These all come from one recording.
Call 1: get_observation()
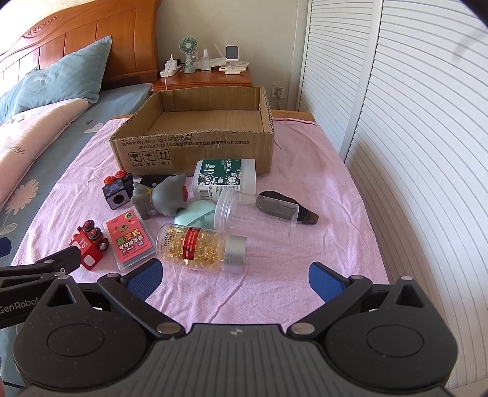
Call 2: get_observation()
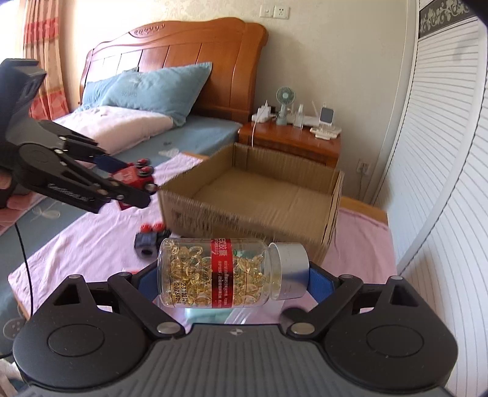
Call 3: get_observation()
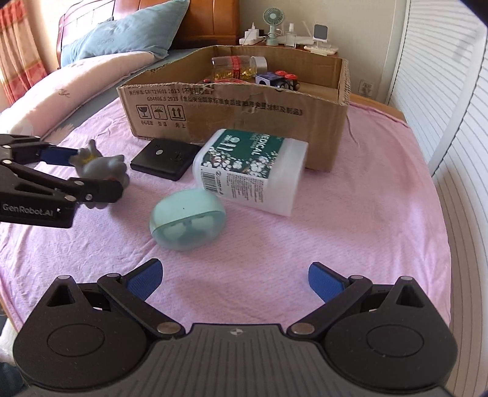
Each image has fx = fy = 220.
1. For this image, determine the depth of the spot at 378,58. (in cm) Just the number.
84.8
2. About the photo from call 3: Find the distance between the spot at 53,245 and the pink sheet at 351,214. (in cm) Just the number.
29.1
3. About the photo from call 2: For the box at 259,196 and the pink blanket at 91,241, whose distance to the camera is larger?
box
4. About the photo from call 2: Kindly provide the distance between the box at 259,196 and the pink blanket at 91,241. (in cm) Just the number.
32.8
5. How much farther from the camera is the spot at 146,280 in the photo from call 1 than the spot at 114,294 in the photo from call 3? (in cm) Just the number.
3.9
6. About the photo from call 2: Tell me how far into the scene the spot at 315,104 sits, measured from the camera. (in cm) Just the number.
116.2
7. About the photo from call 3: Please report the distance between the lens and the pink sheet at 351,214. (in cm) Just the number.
18.5
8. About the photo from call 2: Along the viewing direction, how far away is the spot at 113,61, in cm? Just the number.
138.3
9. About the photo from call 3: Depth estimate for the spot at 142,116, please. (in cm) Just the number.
24.1
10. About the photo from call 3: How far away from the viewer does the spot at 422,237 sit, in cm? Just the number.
15.9
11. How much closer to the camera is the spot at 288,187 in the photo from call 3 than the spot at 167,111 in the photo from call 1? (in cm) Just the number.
35.5
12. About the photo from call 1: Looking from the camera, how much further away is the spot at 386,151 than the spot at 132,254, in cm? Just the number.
23.2
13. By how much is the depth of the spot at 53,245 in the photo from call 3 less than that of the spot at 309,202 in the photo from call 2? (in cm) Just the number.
26.4
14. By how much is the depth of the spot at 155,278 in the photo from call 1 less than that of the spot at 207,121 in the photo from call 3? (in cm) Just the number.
9.9
